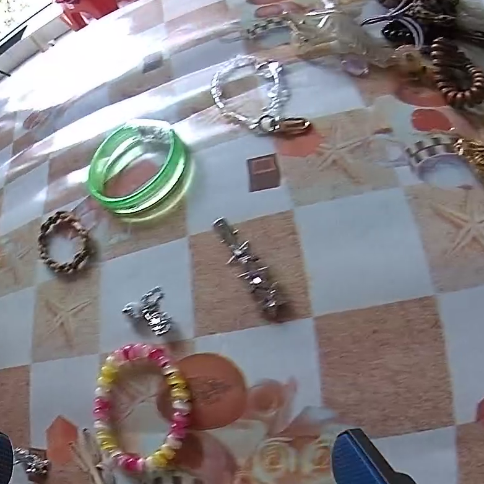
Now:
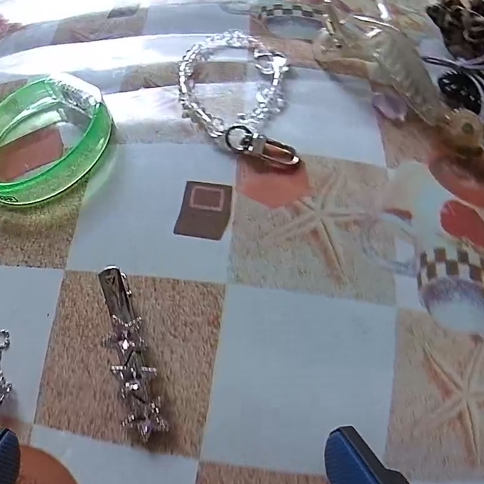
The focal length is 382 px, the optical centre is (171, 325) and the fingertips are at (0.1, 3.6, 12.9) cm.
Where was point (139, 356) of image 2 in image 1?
[255, 262]
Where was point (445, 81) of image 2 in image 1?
[386, 31]
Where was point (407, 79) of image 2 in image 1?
[359, 43]
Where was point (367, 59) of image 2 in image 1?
[329, 40]
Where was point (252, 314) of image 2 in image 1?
[314, 219]
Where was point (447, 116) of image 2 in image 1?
[393, 56]
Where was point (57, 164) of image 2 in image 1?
[159, 176]
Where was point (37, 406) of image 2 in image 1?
[194, 326]
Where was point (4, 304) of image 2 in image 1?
[151, 272]
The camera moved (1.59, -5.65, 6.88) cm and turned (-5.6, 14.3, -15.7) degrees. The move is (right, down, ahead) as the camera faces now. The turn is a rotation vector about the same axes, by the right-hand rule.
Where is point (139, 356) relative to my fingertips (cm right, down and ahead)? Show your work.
Same point in image 1: (255, 262)
Lens distortion: small
Without the rotation = (255, 262) rotated by (5.6, -14.3, 15.7) degrees = (179, 238)
Disparity in y = 238 − 356 = -118 px
Pixels from centre = 238 − 325 = -87 px
Depth = (focal length × move down − pixels from centre × move ahead) / disparity = (382 × (-5.65) − (-87) × 6.88) / (-118) = (-2158.3 − (-598.56)) / (-118) = -1559.74 / (-118) = 13.2 cm
Right of the camera = (x − centre x) × depth / focal length = (139 − 171) × 13.2 / 382 = -1.1 cm
Down from the camera = (y − centre y) × depth / focal length = (356 − 325) × 13.2 / 382 = 1.1 cm
From the fingertips = (right, down, depth) − fingertips = (-1.1, 1.1, 13.2) − (0.1, 3.6, 12.9) = (-1.2, -2.5, 0.3) cm
Between the fingers? no
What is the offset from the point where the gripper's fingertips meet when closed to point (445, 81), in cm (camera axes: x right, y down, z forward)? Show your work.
Same point in image 1: (386, 31)
Lens distortion: too large to triangulate
Estimated depth ≈ 13.3 cm
Right of the camera ≈ 14.8 cm
Down from the camera ≈ -13.2 cm
From the fingertips = (right, down, depth) − fingertips = (14.8, -13.2, 13.3) − (0.1, 3.6, 12.9) = (14.7, -16.8, 0.4) cm
Between the fingers? no
